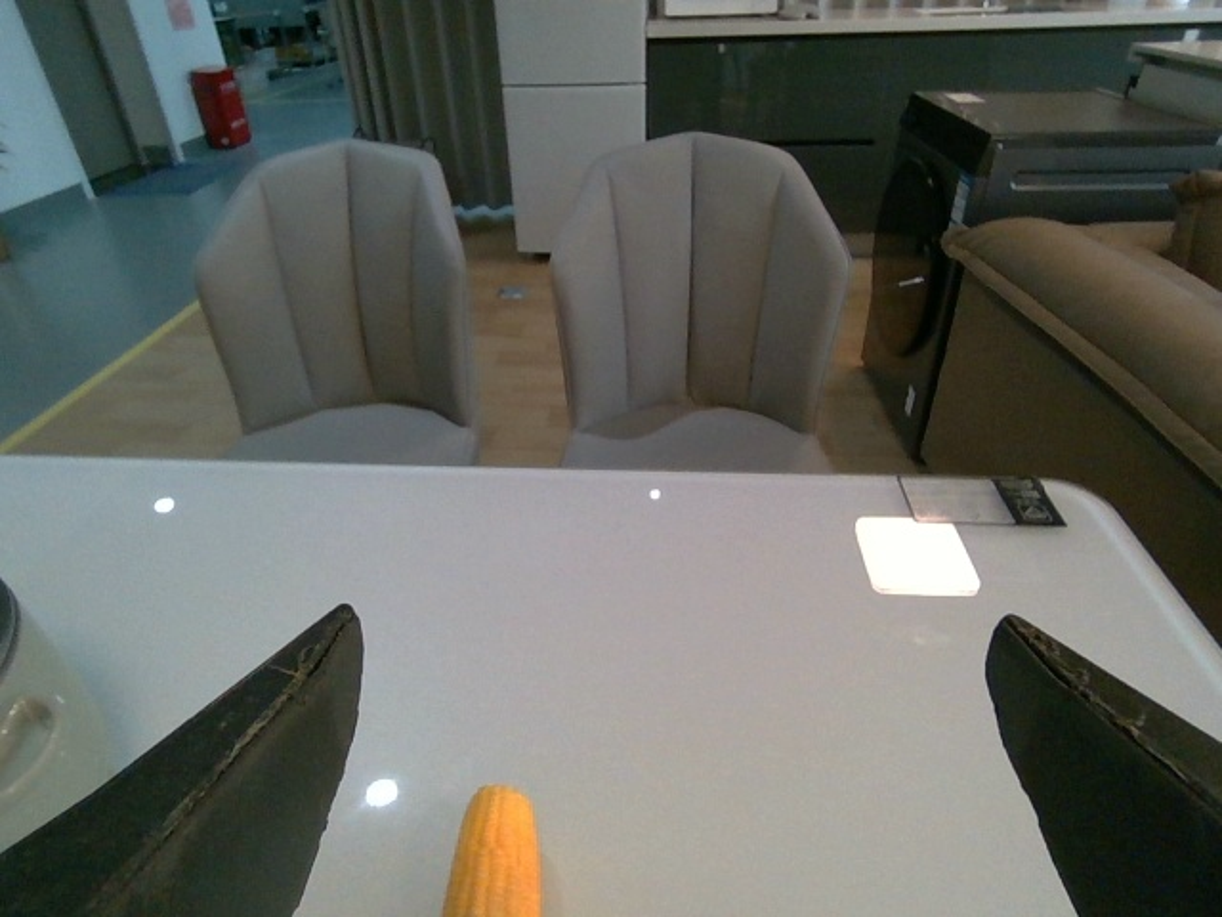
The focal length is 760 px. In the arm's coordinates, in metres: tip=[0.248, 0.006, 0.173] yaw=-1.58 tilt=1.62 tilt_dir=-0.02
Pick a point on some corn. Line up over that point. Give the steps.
Corn: at (493, 874)
Where the gripper would land: below the image
Error right in the image ≈ -0.073 m
Error up in the image ≈ 0.159 m
Image right, in the arm's axes = (cos(yaw), sin(yaw)) = (cos(-1.58), sin(-1.58)) = (-0.009, -1.000)
Image up, in the arm's axes = (-sin(yaw), cos(yaw)) = (1.000, -0.009)
Move = error right × image right + error up × image up = -0.073 × (-0.009, -1.000) + 0.159 × (1.000, -0.009) = (0.160, 0.072) m
Goal = tip + move = (0.248, 0.006) + (0.160, 0.072) = (0.408, 0.078) m
Distance to move = √(0.160² + 0.072²) = 0.175 m
Lined up before moving (within 0.02 m)? 0.175 ≥ 0.02, so no
